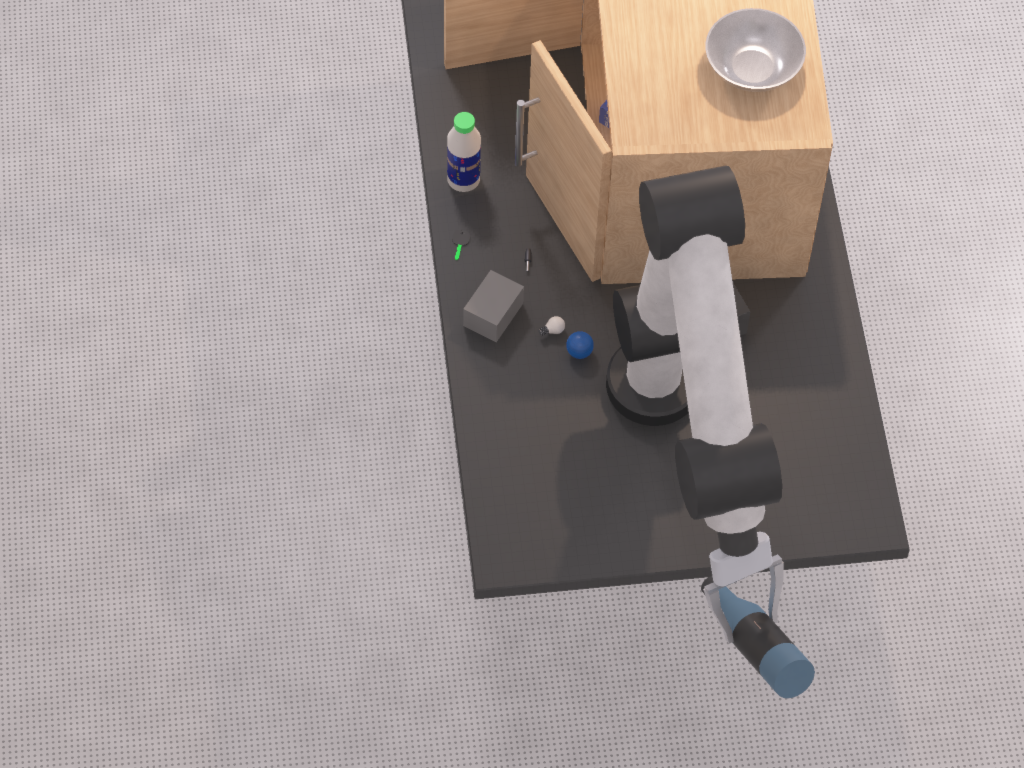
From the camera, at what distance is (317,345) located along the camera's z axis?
16.262 ft

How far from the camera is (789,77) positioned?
13.008 ft

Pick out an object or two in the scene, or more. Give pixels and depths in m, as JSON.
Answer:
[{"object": "bulb", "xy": [553, 326], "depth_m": 4.163}, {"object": "ball", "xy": [580, 345], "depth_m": 4.131}]

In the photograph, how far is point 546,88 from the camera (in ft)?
13.329

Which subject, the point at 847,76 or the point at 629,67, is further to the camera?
the point at 847,76

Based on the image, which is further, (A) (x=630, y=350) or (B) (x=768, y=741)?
(B) (x=768, y=741)

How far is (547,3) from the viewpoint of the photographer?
433.9cm

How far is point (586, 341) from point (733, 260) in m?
0.256

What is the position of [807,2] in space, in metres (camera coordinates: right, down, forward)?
(0.423, -0.546, 4.091)

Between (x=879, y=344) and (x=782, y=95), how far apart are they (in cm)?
106.6

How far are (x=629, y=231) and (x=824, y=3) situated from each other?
4.627 ft

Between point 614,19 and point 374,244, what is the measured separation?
110.6 cm

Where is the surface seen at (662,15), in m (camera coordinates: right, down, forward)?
(0.215, -0.525, 4.073)

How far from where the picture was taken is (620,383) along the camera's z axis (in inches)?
161.47

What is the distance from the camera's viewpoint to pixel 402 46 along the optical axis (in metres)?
5.292

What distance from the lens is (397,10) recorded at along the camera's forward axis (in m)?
5.334

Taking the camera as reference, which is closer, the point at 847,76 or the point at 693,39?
the point at 693,39

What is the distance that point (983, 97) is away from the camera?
5260 millimetres
